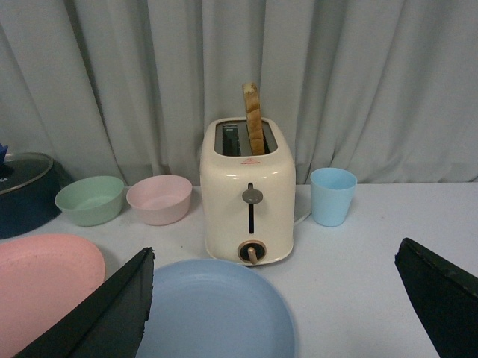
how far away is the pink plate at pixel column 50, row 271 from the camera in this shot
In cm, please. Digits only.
43.2
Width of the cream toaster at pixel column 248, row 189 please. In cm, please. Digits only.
12.2
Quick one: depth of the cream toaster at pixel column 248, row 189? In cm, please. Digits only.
35.2
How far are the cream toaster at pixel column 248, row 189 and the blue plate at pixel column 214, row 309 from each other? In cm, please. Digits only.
15.7
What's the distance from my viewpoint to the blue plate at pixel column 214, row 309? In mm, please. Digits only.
371
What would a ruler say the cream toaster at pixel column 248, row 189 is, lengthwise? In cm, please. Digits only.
18.9
